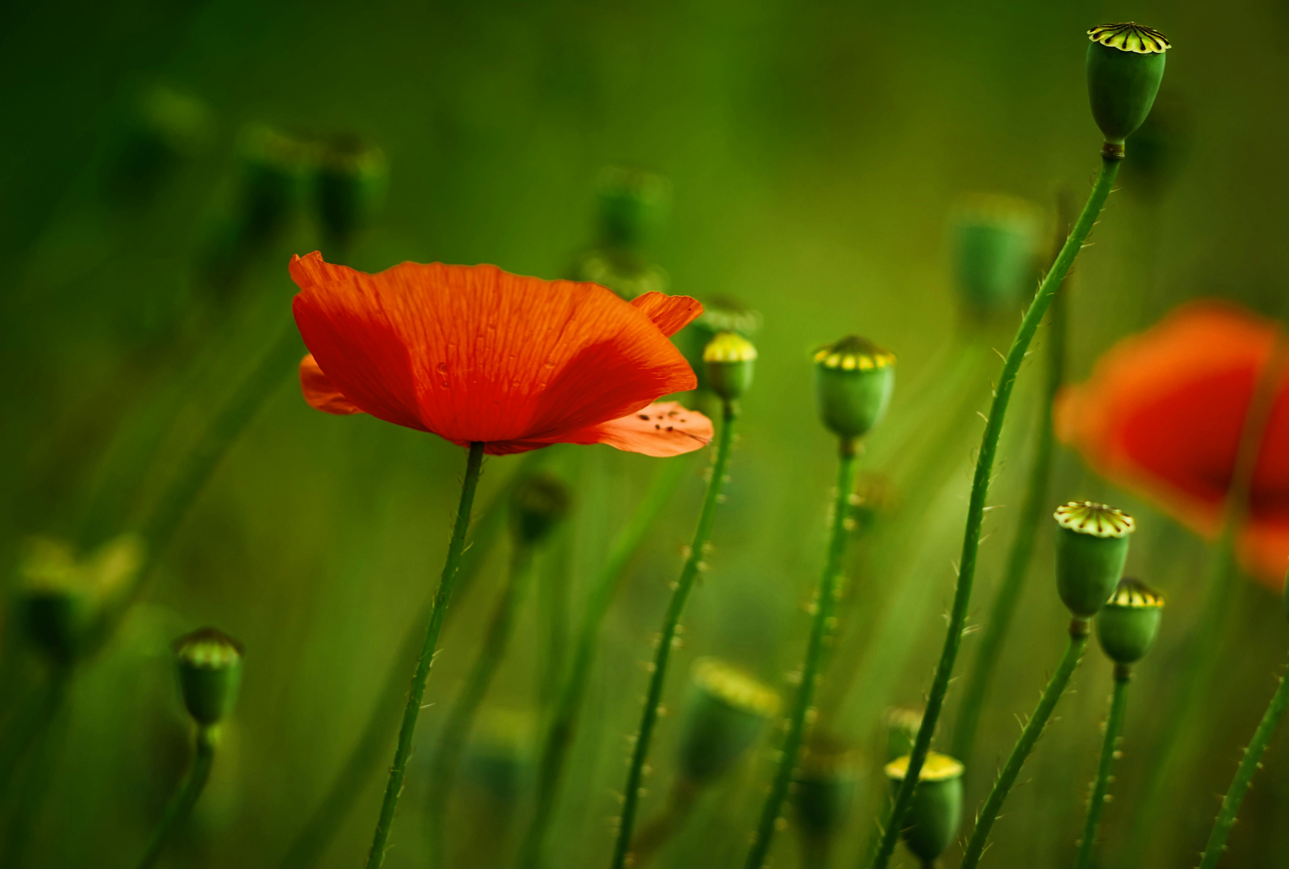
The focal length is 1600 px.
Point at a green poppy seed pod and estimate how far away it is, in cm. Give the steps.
Location: (1123, 78)
Endpoints: (1112, 155), (1131, 22)
Span in pixels = √((1131 - 1112)² + (155 - 22)²) = 134 px
Physical span ≈ 1.6 cm
Depth = focal length × physical span / span in pixels = 1600 × 1.6 / 134 = 19.1 cm
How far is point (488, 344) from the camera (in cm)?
19.7
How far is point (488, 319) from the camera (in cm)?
19.6
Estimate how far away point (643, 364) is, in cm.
20.0
